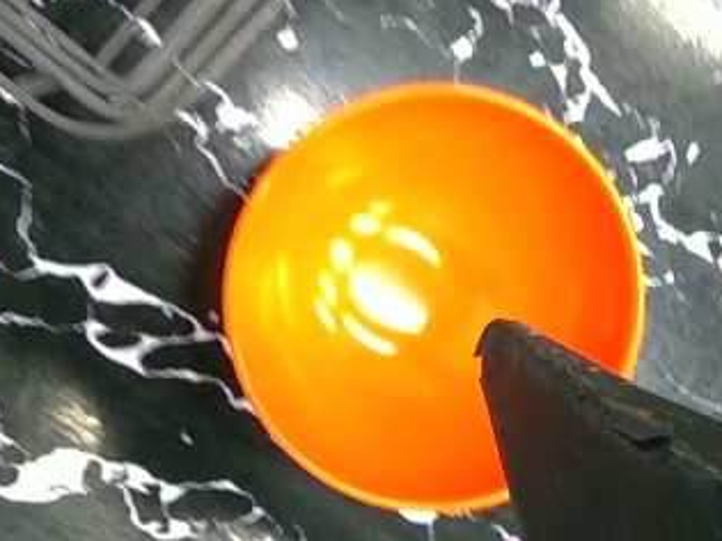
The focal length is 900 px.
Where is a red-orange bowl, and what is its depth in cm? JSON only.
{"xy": [434, 292], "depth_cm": 26.6}
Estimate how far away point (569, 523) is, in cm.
8.8
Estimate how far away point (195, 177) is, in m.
0.285
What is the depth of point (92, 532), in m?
0.282
